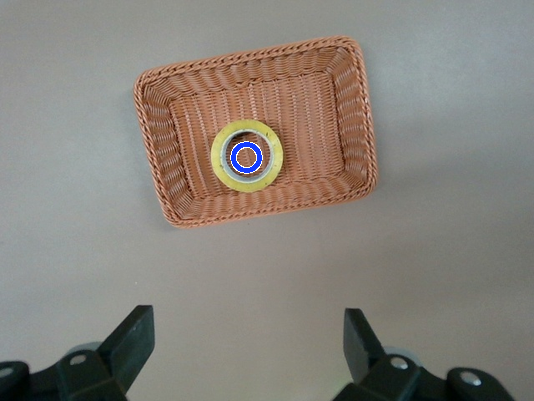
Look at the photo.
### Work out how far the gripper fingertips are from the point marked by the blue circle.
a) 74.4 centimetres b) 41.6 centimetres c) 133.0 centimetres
b

